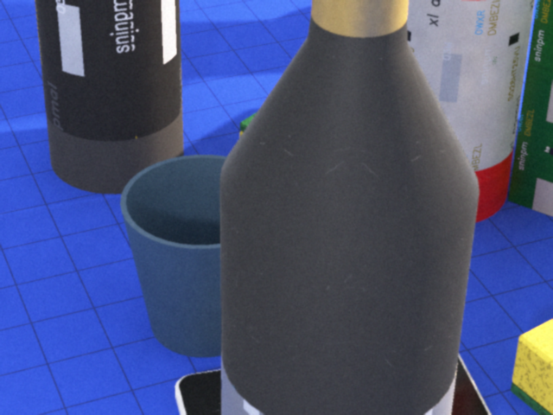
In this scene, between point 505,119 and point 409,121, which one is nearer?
point 409,121

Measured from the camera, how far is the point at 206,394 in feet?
2.257

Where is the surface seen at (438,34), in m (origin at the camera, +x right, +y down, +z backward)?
(0.091, -0.098, -0.750)

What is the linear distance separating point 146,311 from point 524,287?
8.68 inches

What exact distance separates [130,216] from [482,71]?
224 millimetres

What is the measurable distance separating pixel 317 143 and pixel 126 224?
0.287 meters

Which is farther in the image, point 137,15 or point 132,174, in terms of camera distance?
point 132,174

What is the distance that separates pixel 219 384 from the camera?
2.278 feet

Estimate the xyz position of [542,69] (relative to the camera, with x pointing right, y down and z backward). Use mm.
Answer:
(157, -81, -786)

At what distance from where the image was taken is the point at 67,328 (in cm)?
74.1

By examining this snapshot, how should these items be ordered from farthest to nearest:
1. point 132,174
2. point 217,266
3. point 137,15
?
1. point 132,174
2. point 137,15
3. point 217,266

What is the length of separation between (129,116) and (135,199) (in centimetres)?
11.6

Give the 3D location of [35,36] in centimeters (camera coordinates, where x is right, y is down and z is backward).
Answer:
(-18.4, -13.0, -101.5)

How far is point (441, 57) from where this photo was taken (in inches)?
29.82

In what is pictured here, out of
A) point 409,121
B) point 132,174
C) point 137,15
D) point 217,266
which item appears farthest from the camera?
point 132,174

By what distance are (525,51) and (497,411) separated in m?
0.219

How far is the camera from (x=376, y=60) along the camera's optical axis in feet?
1.341

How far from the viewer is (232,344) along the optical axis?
470 mm

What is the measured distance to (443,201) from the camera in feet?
1.398

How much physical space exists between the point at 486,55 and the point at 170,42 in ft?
0.632

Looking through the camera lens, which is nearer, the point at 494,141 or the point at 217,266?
the point at 217,266

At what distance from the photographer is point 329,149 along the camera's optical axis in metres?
0.413

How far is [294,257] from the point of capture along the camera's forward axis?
42.2 cm
